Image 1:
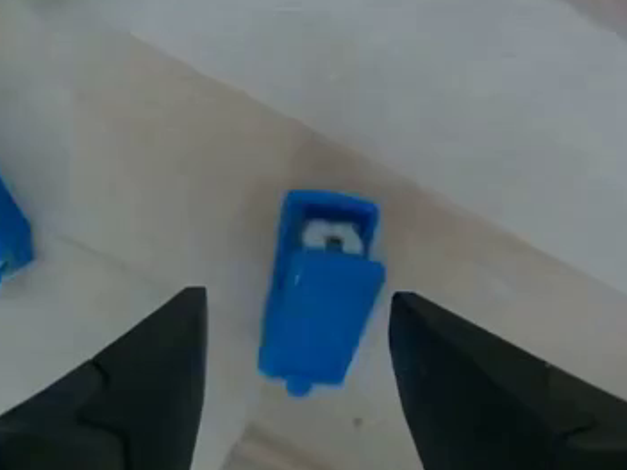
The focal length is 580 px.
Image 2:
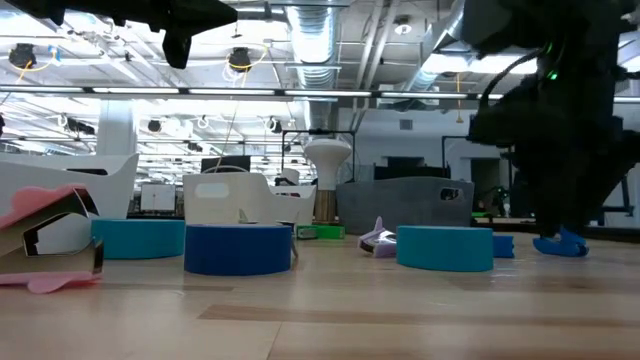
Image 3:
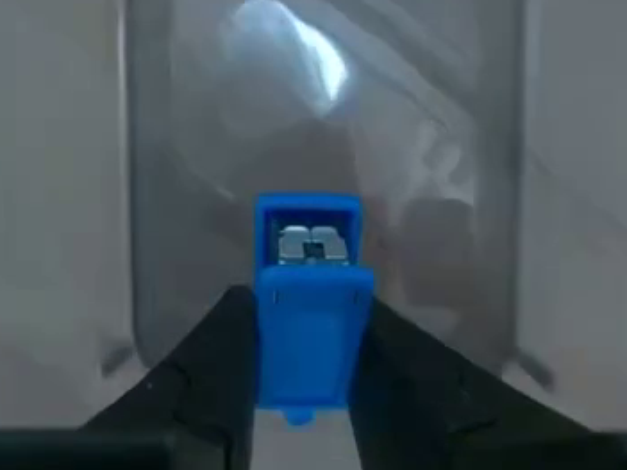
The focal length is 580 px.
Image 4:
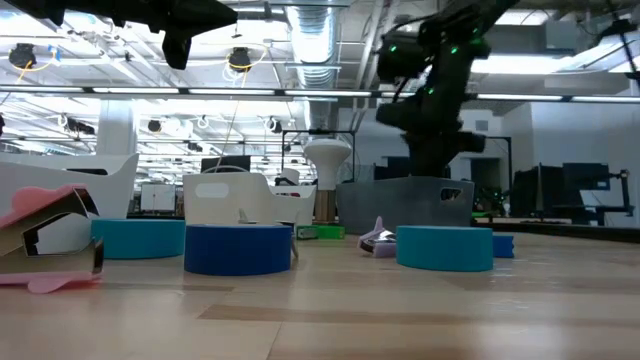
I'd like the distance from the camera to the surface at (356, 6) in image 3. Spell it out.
seventeen centimetres
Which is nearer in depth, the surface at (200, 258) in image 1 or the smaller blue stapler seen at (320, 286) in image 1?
the smaller blue stapler seen at (320, 286) in image 1
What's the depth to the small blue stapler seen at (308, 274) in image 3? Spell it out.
nine centimetres
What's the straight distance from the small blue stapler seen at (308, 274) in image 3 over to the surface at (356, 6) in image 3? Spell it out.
twelve centimetres
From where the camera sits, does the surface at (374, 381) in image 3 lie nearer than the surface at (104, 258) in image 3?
yes
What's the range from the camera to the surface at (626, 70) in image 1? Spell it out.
twelve centimetres
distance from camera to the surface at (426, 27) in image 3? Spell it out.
seventeen centimetres
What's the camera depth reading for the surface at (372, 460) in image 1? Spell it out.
fourteen centimetres
